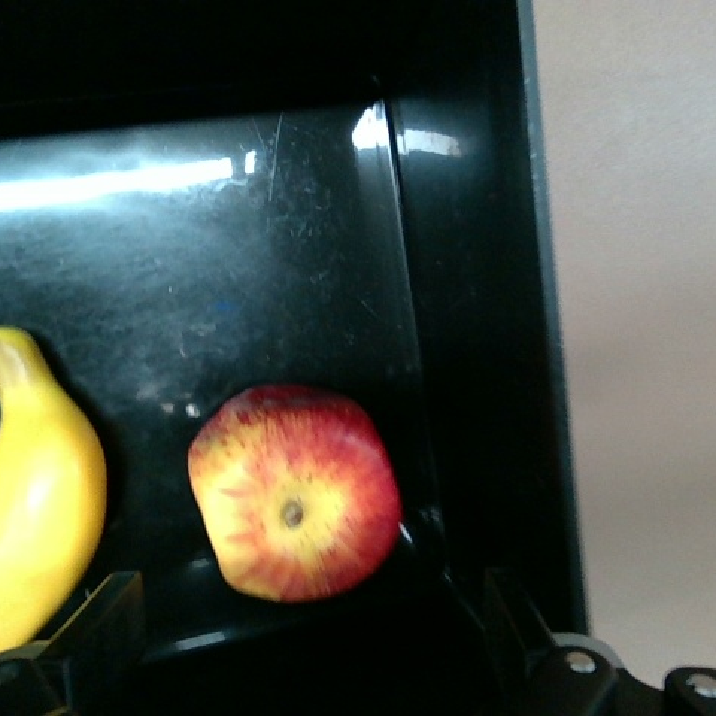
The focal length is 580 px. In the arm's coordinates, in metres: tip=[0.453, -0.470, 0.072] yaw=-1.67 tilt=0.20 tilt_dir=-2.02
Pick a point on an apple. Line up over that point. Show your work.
Apple: at (294, 513)
Where the gripper would land: (312, 562)
Error right in the image ≈ -0.004 m
Error up in the image ≈ 0.015 m
Image right, in the arm's axes = (cos(yaw), sin(yaw)) = (cos(-1.67), sin(-1.67)) = (-0.099, -0.995)
Image up, in the arm's axes = (-sin(yaw), cos(yaw)) = (0.995, -0.099)
Move = error right * image right + error up * image up = -0.004 * (-0.099, -0.995) + 0.015 * (0.995, -0.099) = (0.015, 0.002) m
Target = tip + move = (0.453, -0.470) + (0.015, 0.002) = (0.468, -0.468) m
Length of the move = sqrt(0.015^2 + 0.002^2) = 0.015 m
Already lined up (within 0.02 m)? 0.015 < 0.02, so yes
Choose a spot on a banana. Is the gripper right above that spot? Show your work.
Banana: at (30, 513)
Where the gripper would land: (312, 562)
Error right in the image ≈ -0.089 m
Error up in the image ≈ 0.012 m
Image right, in the arm's axes = (cos(yaw), sin(yaw)) = (cos(-1.67), sin(-1.67)) = (-0.099, -0.995)
Image up, in the arm's axes = (-sin(yaw), cos(yaw)) = (0.995, -0.099)
Move = error right * image right + error up * image up = -0.089 * (-0.099, -0.995) + 0.012 * (0.995, -0.099) = (0.021, 0.087) m
Target = tip + move = (0.453, -0.470) + (0.021, 0.087) = (0.474, -0.383) m
Length of the move = sqrt(0.021^2 + 0.087^2) = 0.089 m
Lined up (within 0.02 m)? 0.089 >= 0.02, so no
